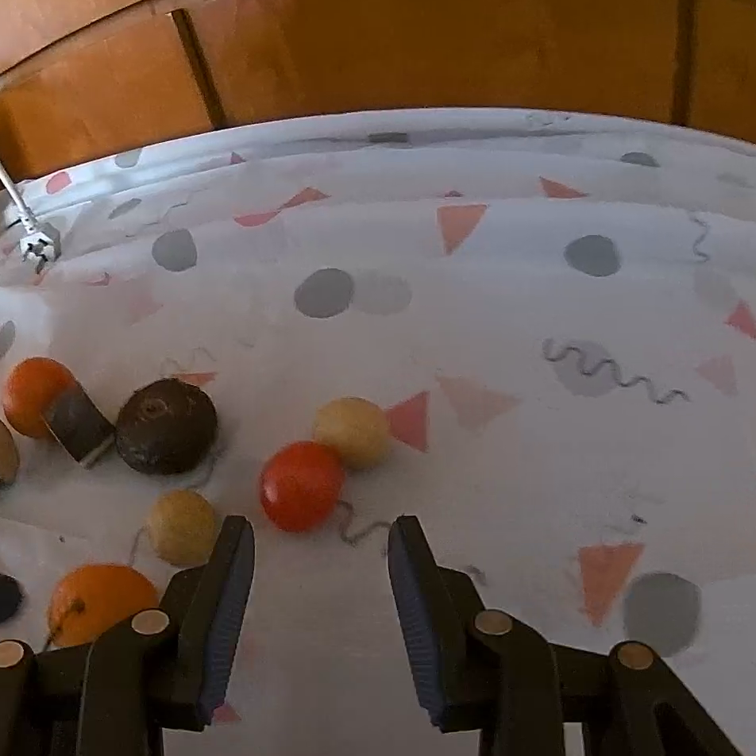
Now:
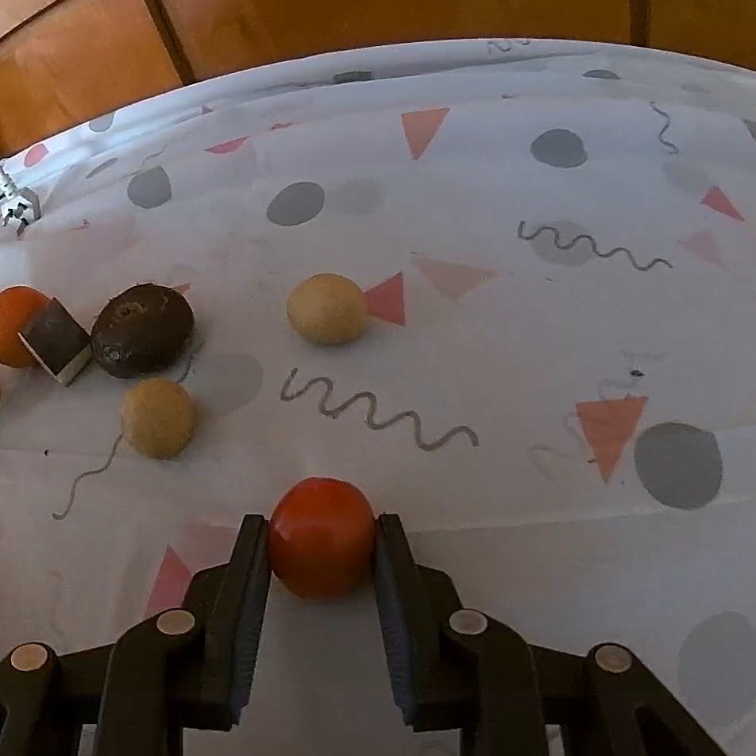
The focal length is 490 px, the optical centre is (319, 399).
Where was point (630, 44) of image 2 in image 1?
[670, 123]
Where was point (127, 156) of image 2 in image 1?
[151, 200]
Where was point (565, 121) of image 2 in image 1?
[603, 226]
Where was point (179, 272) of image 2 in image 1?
[203, 356]
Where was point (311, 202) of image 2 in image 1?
[340, 294]
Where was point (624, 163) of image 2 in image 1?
[655, 273]
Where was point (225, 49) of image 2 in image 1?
[259, 95]
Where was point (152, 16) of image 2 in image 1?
[185, 50]
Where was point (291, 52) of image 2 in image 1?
[325, 104]
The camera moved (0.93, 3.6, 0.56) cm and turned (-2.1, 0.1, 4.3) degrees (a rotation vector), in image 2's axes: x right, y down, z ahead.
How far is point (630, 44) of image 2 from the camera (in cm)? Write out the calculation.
Match in image 1: (670, 123)
Lens distortion: too large to triangulate
Estimated depth ≈ 25.1 cm
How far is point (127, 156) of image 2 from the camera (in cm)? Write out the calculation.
Match in image 1: (151, 200)
Lens distortion: too large to triangulate
Estimated depth ≈ 33.8 cm
